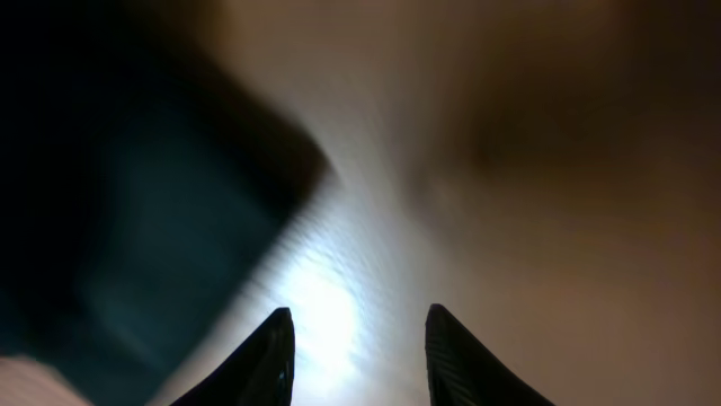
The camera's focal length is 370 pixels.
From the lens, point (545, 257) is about 13.9 cm away.
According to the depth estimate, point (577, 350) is 14.4 cm from the camera.
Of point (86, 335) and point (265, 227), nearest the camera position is point (265, 227).
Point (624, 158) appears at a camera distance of 12.6 cm.
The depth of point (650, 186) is 12.7 cm.
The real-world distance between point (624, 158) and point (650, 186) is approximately 1.4 cm.
